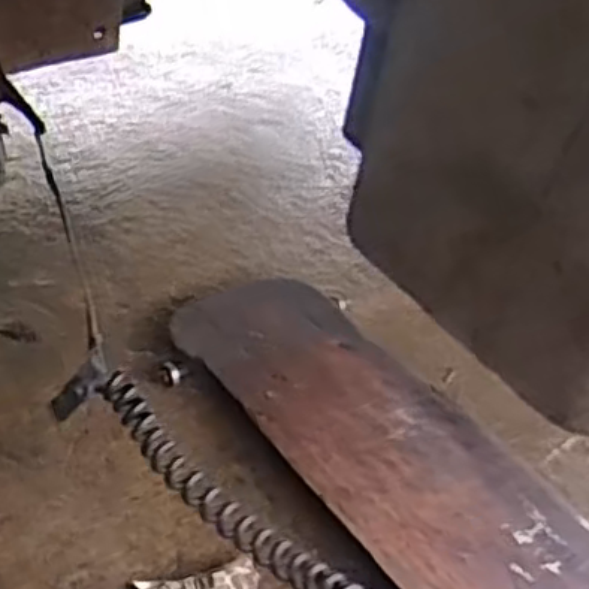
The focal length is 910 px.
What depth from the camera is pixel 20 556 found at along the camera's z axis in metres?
0.904

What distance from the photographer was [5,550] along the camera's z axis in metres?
0.906

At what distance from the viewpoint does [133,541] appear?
95.0 centimetres

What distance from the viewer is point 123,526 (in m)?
0.962

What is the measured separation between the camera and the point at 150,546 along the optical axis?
94.9 centimetres

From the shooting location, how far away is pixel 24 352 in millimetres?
1141
